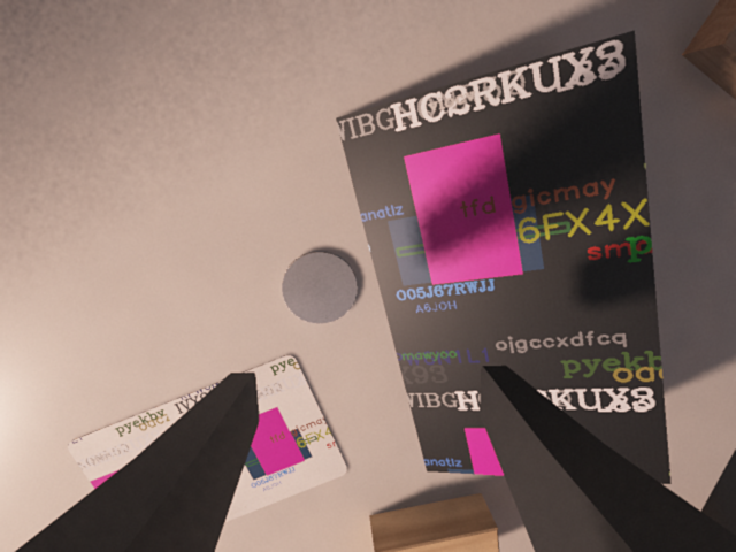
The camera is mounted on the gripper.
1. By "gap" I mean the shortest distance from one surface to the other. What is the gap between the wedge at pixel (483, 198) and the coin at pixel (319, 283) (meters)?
0.007 meters
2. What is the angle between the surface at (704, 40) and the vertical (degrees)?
0°
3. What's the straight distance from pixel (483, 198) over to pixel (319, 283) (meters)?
0.059 meters
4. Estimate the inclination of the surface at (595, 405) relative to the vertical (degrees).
63°
